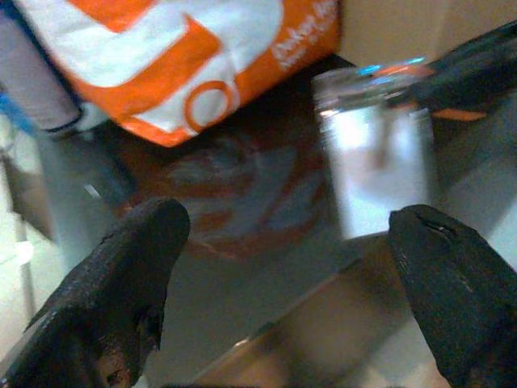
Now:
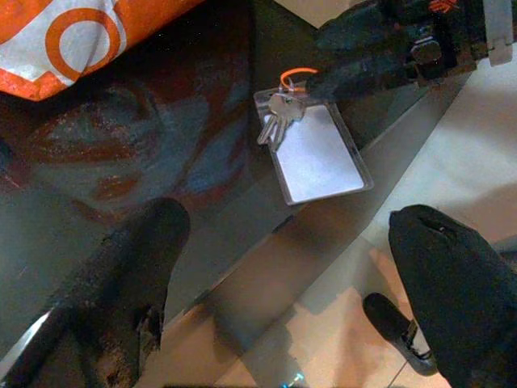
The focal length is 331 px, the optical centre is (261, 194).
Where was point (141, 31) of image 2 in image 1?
[251, 95]
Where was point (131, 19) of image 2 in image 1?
[245, 87]
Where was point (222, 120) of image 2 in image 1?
[307, 170]
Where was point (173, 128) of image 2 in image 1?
[265, 174]
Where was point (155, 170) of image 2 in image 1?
[247, 207]
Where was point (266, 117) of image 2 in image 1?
moved
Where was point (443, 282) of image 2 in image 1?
on the gripper
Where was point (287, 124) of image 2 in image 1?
moved
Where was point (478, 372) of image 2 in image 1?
on the gripper
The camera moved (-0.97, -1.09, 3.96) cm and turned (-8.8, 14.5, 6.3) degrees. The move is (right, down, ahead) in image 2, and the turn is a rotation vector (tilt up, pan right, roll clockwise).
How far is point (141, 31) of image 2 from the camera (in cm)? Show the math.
In image 1: (251, 95)
Lens distortion: small
Without the rotation = (251, 95) rotated by (8.8, -14.5, -6.3) degrees = (146, 37)
Shift in y = 37 - 31 = 6 px, too small to triangulate
Depth: about 30.8 cm
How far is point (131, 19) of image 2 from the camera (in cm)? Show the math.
In image 1: (245, 87)
Lens distortion: small
Without the rotation = (245, 87) rotated by (8.8, -14.5, -6.3) degrees = (138, 27)
Shift in y = 27 - 19 = 8 px, too small to triangulate
Depth: about 29.2 cm
